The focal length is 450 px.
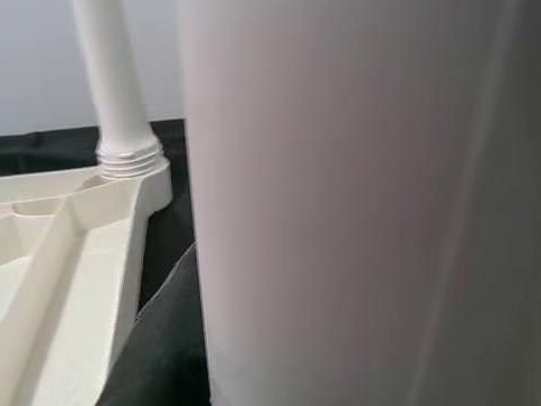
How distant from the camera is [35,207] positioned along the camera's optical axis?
0.376m

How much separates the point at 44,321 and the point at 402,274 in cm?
28.6

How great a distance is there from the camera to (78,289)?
306 mm

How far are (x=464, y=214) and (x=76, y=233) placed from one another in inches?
14.12

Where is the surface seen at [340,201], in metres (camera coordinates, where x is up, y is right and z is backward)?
(0.000, 0.007, -0.047)

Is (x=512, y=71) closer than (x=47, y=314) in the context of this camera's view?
Yes

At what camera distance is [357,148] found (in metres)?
0.044

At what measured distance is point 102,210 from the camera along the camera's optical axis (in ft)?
1.201

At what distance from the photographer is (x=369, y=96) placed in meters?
0.042

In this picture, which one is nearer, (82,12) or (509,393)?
(509,393)

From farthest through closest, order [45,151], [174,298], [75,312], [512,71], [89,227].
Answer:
[45,151]
[89,227]
[75,312]
[174,298]
[512,71]

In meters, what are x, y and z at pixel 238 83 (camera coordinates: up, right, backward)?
(0.012, -0.003, -0.047)

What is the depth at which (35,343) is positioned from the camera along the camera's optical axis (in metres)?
0.268

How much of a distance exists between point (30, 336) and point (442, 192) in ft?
0.926

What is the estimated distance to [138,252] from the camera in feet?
1.027

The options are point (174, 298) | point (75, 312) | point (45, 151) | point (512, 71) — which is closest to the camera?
point (512, 71)

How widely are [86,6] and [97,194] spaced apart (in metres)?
0.143

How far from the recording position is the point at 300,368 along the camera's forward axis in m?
0.058

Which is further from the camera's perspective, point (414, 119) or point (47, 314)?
point (47, 314)

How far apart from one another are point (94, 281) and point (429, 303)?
0.971ft

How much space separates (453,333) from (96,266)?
30.9cm

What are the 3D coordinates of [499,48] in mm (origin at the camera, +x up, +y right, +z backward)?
(14, 20, -38)

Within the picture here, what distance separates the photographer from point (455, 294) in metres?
0.049
